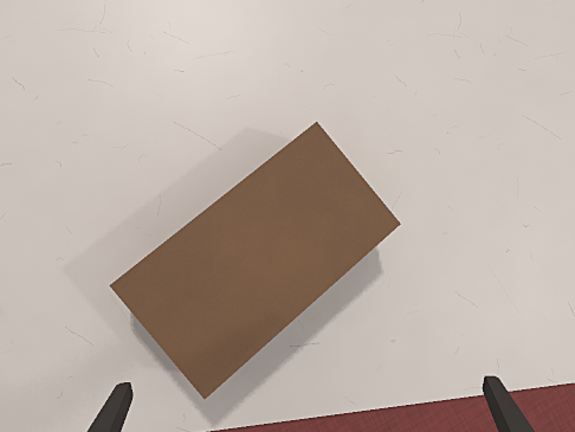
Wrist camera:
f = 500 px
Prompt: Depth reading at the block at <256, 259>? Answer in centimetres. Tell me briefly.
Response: 18.6 centimetres or so.

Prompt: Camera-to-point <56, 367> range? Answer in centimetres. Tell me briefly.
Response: The depth is 20.9 centimetres.

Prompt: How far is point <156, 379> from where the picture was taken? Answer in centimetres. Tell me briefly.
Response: 21.3 centimetres.

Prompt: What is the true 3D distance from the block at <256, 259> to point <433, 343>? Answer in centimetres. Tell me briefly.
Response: 10.0 centimetres or so.

